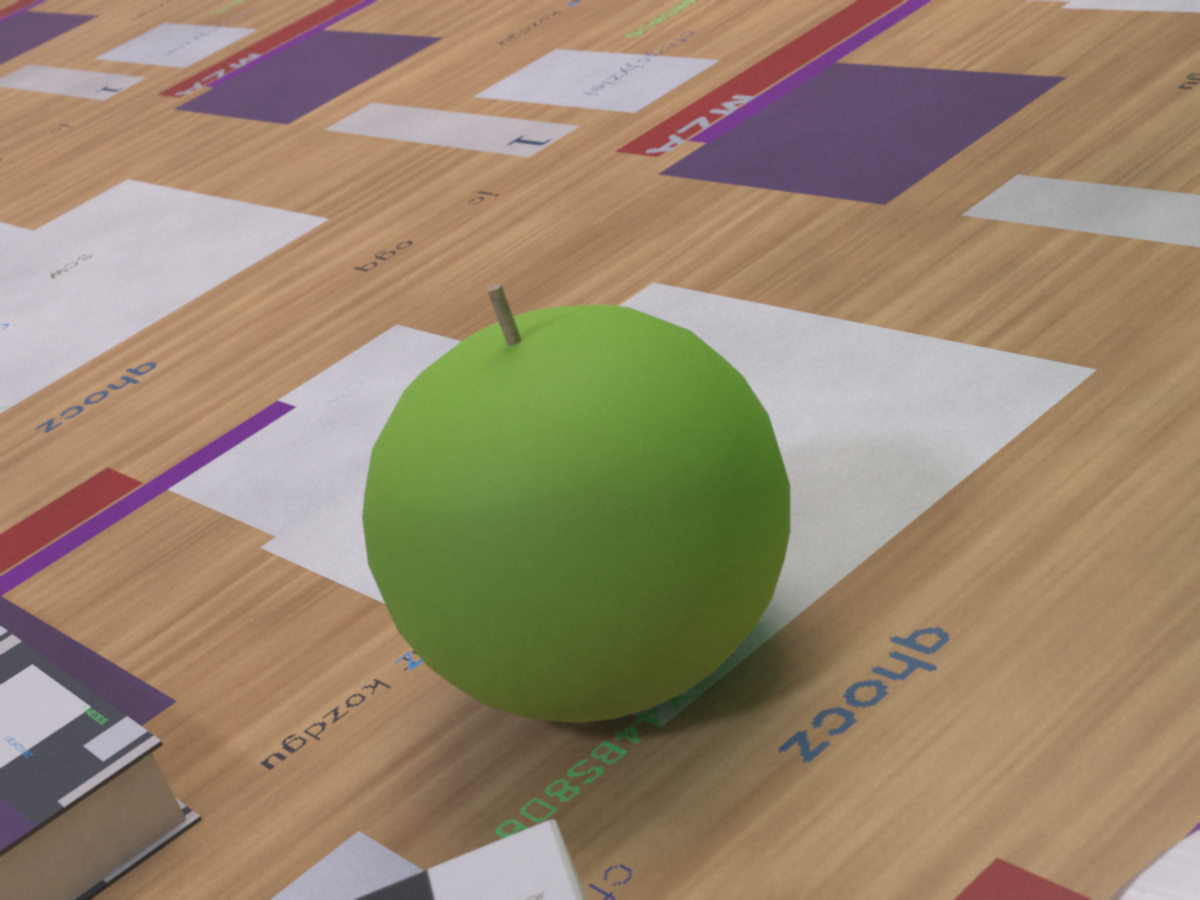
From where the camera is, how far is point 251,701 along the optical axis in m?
0.39

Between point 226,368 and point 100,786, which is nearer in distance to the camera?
point 100,786

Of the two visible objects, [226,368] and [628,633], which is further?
[226,368]

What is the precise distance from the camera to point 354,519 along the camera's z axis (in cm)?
44.0

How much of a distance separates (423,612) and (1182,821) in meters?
0.12

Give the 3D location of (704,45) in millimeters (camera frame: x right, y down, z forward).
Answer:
(33, -128, 645)

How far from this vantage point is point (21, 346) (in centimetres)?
60.0

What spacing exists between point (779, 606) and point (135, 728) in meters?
0.12

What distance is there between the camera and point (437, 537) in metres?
0.32

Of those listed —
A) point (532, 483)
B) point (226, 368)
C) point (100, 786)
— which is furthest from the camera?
point (226, 368)

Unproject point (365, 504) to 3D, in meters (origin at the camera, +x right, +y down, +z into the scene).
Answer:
(-0.039, 0.009, 0.336)

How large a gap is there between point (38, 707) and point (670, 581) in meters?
0.13

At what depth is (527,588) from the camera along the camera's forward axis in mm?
311

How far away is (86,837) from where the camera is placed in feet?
1.14

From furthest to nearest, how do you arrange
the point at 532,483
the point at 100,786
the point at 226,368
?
the point at 226,368, the point at 100,786, the point at 532,483

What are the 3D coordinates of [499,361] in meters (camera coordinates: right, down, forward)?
(-0.016, -0.014, 0.325)

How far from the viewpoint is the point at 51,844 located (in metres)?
0.34

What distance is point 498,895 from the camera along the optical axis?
25.6cm

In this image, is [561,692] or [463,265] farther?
[463,265]

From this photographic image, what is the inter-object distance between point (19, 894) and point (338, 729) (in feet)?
0.20

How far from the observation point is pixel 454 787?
34.5cm

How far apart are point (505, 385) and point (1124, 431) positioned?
0.411 feet

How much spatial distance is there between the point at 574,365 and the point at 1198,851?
0.13 metres
